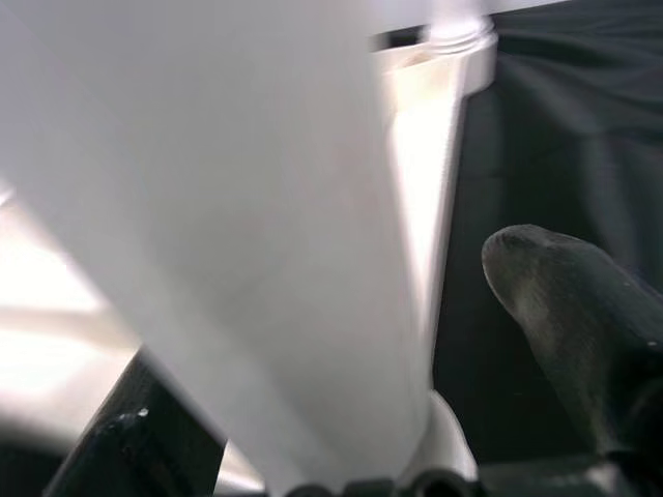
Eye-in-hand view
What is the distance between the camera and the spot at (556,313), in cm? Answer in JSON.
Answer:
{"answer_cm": 7.2}
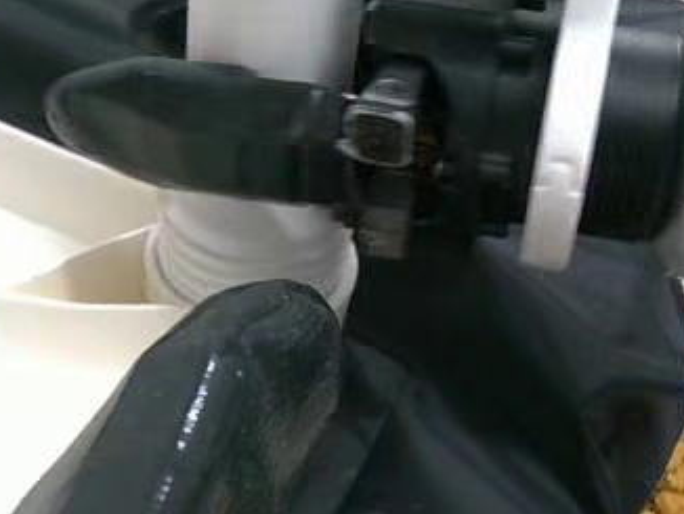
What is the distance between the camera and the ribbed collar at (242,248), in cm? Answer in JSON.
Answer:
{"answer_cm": 18.6}
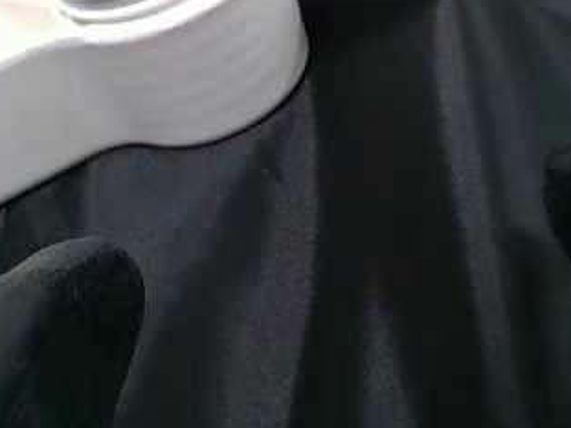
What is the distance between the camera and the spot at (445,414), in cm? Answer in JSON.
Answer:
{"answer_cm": 13.6}
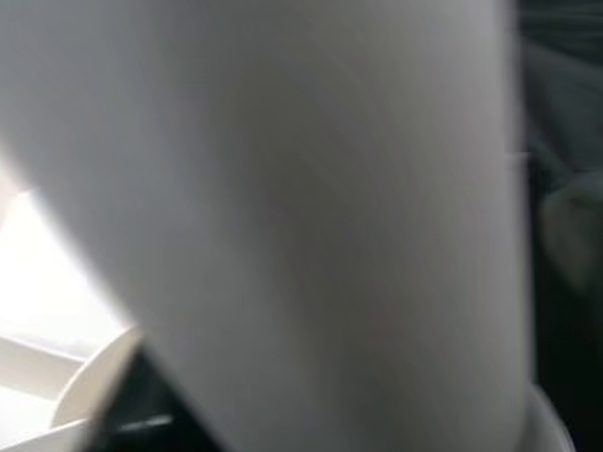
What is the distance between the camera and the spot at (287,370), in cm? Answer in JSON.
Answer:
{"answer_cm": 7.0}
